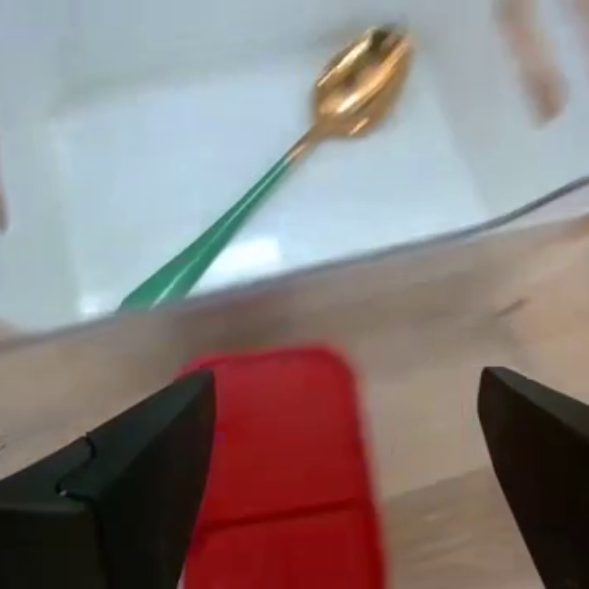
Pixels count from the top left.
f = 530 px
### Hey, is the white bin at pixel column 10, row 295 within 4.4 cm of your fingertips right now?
nope

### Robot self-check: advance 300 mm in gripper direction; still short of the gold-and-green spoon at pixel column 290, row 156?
nope

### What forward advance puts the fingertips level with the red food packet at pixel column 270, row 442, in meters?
0.008 m

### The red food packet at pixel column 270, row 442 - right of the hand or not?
nope

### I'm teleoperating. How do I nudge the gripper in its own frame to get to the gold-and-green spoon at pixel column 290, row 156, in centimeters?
left: 1.8 cm, up: 3.5 cm and forward: 14.3 cm

